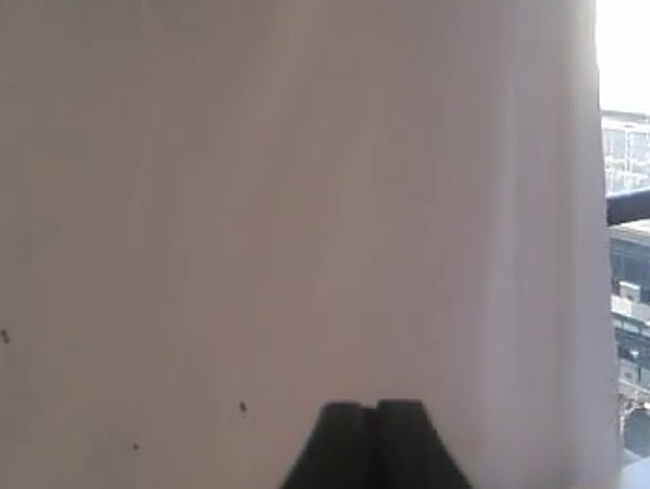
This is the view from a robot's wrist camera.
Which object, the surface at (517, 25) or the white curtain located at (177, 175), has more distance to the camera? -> surface at (517, 25)
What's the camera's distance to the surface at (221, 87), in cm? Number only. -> 74.4
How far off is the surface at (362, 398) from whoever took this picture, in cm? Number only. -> 87.2
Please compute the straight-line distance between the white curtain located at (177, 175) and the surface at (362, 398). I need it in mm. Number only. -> 283
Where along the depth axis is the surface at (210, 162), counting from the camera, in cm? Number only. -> 75.5
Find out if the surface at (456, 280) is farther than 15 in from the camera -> Yes.
